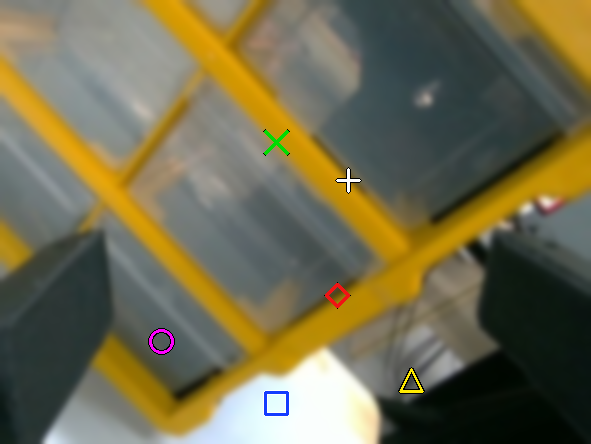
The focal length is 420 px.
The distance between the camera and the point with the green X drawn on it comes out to 18.2 cm.
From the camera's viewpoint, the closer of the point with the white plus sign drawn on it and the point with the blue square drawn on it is the point with the white plus sign drawn on it.
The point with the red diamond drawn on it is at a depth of 20.4 cm.
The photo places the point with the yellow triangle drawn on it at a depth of 157.9 cm.
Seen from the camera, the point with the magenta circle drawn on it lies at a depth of 25.4 cm.
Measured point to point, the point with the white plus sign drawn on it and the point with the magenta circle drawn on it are 15.8 cm apart.
